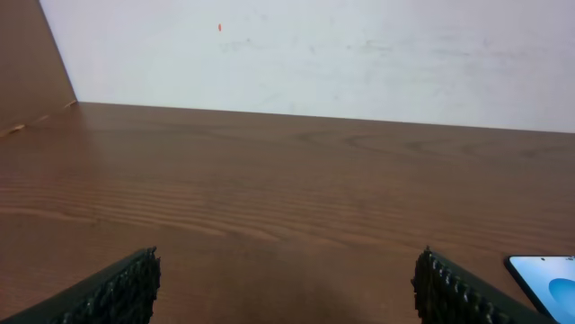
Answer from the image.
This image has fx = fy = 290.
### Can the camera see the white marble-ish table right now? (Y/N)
N

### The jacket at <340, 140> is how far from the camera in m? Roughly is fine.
Not in view

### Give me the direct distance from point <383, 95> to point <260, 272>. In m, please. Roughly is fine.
0.43

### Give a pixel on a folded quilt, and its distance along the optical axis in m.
No folded quilt visible

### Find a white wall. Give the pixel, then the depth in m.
<314, 55>, 0.55 metres

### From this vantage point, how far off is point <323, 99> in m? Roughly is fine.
0.60

